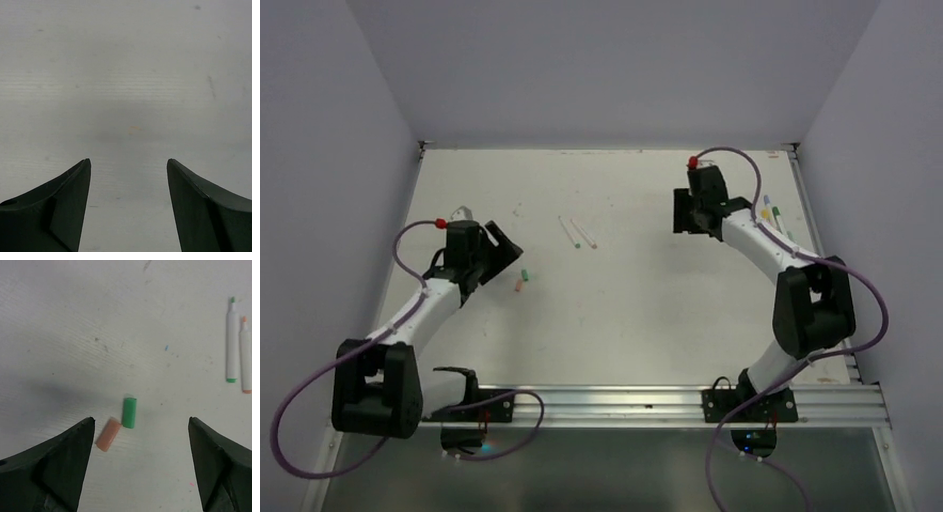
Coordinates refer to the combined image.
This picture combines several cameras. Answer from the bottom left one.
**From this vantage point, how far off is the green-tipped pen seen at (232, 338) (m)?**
0.272m

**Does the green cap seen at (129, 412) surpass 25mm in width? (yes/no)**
No

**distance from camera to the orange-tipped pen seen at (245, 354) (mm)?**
289mm

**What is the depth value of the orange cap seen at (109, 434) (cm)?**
20.4cm

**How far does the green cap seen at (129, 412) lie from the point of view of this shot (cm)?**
20.9cm

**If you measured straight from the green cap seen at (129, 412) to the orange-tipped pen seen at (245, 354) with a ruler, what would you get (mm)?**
189mm

